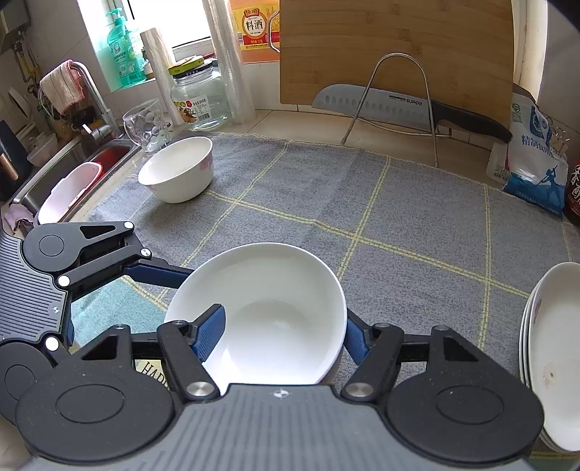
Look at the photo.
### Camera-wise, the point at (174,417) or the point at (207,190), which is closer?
The point at (174,417).

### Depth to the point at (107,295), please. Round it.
Depth: 27 centimeters.

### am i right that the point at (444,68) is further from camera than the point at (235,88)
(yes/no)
No.

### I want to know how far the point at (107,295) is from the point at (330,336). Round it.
Estimated: 27 centimeters.

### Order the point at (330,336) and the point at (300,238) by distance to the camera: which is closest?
The point at (330,336) is in front.

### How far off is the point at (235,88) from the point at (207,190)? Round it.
That's roughly 23 centimeters.

